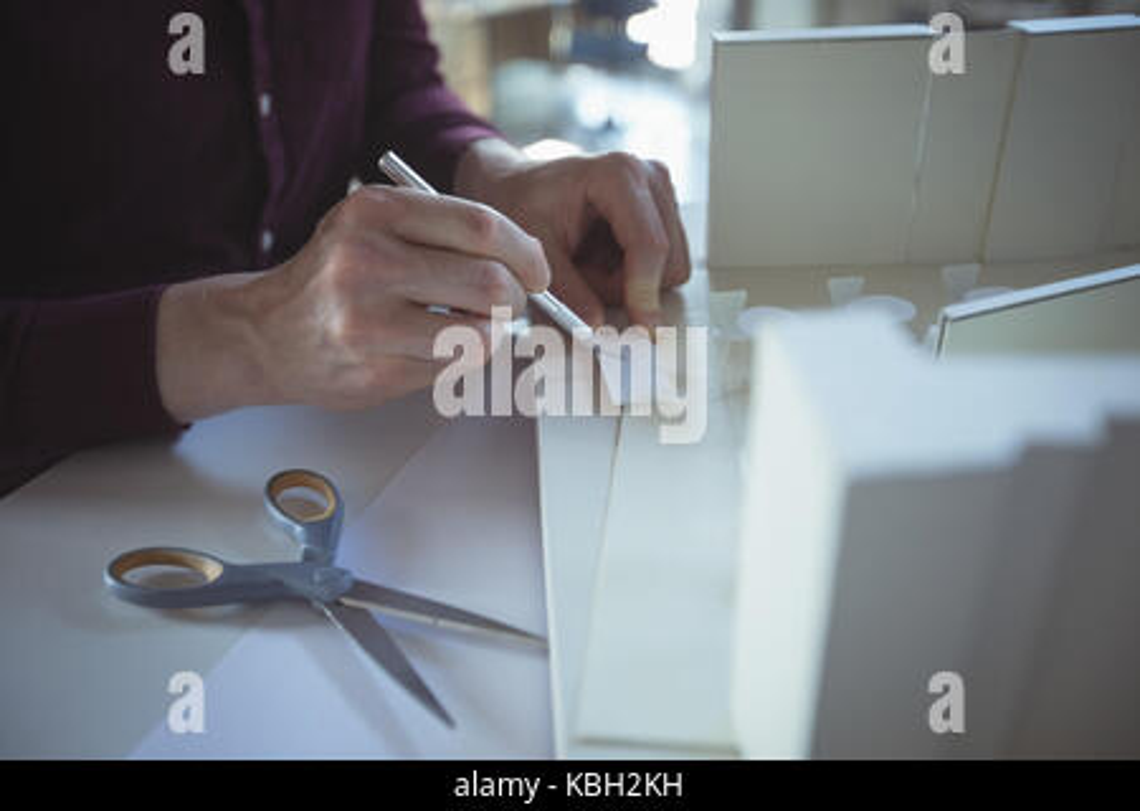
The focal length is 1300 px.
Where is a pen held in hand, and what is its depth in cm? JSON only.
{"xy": [538, 300], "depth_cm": 61.2}
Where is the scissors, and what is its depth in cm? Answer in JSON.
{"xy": [307, 581], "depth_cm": 51.2}
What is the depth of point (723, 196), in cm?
70.7
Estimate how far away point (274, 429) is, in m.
0.620
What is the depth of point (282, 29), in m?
0.766
